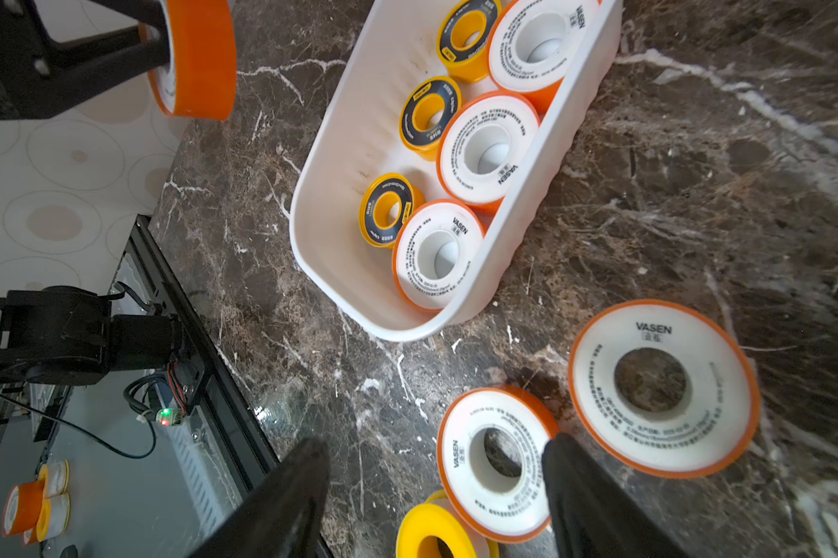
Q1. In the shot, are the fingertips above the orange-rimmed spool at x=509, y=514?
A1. yes

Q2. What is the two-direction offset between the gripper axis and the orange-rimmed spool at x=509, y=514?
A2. 0.038 meters right and 0.098 meters down

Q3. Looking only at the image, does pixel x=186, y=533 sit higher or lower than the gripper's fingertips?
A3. lower

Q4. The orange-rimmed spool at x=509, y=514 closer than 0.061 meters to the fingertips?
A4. no

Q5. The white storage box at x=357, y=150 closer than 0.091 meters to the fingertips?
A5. no

